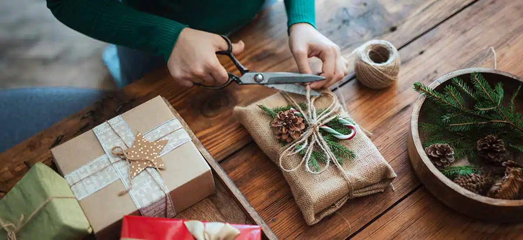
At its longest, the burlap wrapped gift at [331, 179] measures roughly 24.9 cm.
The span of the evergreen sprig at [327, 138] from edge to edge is 8.7 cm.
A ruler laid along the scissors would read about 20.4 cm.
